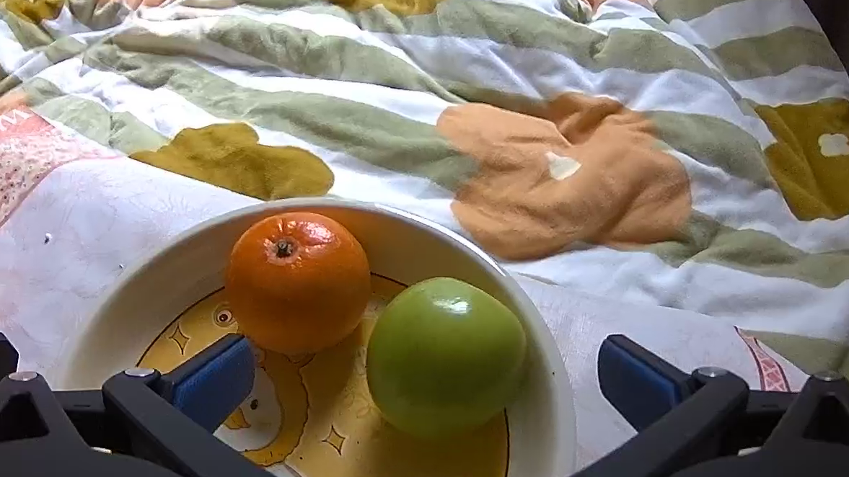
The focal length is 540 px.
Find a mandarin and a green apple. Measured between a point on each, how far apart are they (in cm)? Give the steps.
Mandarin: at (299, 271), depth: about 19.4 cm
Green apple: at (448, 349), depth: about 16.4 cm
Gap in the image plane: about 5.7 cm
Depth gap = 19.4 - 16.4 = 3.0 cm
Distance = sqrt(gap in the image plane^2 + depth gap^2) = sqrt(5.7^2 + 3.0^2) = 6.4 cm
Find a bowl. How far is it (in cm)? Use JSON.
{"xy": [311, 424], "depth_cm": 19.5}
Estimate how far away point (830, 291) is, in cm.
38.3
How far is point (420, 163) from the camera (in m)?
0.55
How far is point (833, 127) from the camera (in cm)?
54.2
